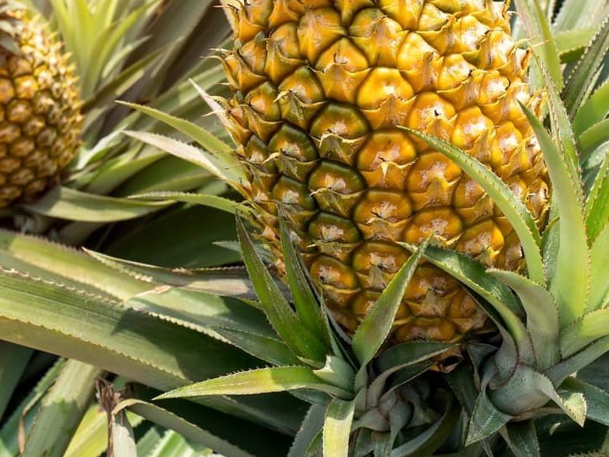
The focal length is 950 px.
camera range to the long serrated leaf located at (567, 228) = 0.417 m
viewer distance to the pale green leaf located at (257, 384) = 0.452 m
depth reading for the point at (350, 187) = 0.463 m
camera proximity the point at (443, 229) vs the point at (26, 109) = The point at (443, 229)
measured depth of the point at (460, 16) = 0.463 m
